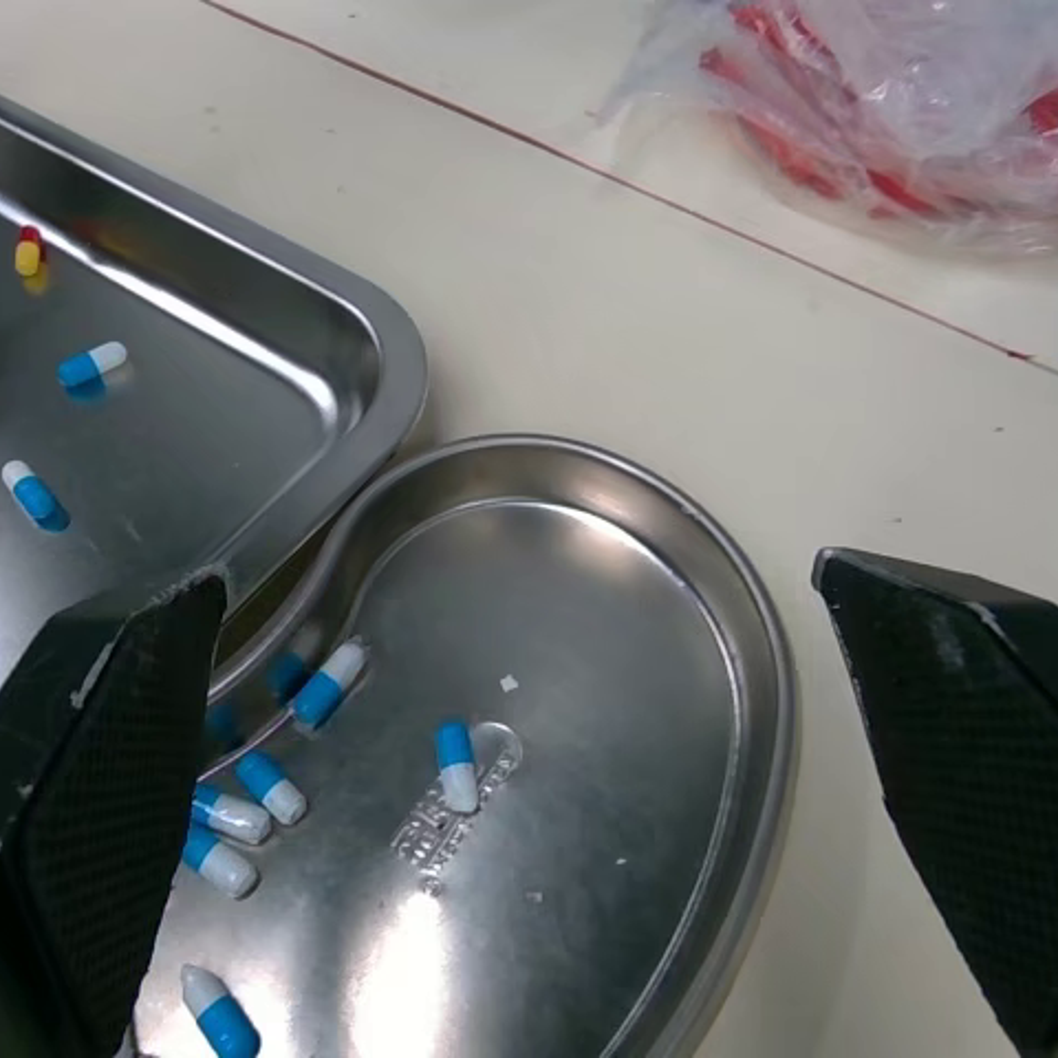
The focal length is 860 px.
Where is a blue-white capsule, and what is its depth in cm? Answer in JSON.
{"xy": [450, 739], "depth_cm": 19.0}
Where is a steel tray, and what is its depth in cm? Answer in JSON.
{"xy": [270, 386], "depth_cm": 25.7}
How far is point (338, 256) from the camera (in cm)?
29.0
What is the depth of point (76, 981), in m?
0.063
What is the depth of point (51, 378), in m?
0.259
